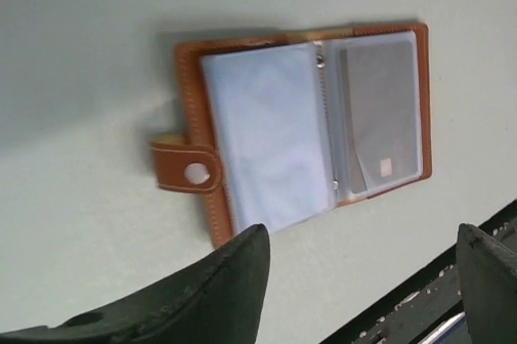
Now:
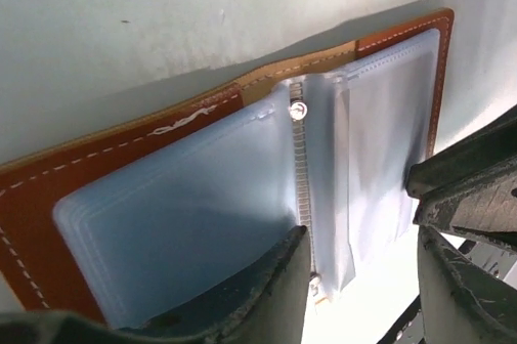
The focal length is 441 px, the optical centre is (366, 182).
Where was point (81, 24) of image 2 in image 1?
[231, 1]
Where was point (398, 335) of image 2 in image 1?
[440, 273]
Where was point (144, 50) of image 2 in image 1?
[254, 15]
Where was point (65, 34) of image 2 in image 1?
[225, 5]
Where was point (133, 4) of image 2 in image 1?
out of view
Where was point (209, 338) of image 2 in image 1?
on the gripper
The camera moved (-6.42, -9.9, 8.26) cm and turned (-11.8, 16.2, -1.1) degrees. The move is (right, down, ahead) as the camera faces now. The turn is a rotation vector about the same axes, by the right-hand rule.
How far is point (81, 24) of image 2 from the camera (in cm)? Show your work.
Match in image 1: (231, 1)
Lens distortion: small
Corrected for the turn = (231, 1) rotated by (11.8, -16.2, 1.1) degrees = (52, -162)
Disparity in y = -162 - 24 = -186 px
Pixels from centre = -162 - 182 = -344 px
Depth = (focal length · move down - pixels from centre · move ahead) / disparity = (441 · (-9.9) - (-344) · 8.26) / (-186) = (-4365.9 - (-2841.44)) / (-186) = -1524.46 / (-186) = 8.2 cm
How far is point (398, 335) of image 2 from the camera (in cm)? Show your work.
Match in image 1: (440, 273)
Lens distortion: small
Corrected for the turn = (440, 273) rotated by (11.8, -16.2, 1.1) degrees = (313, 180)
Disparity in y = 180 - 335 = -155 px
Pixels from centre = 180 - 182 = -2 px
Depth = (focal length · move down - pixels from centre · move ahead) / disparity = (441 · (-9.9) - (-2) · 8.26) / (-155) = (-4365.9 - (-16.52)) / (-155) = -4349.38 / (-155) = 28.1 cm
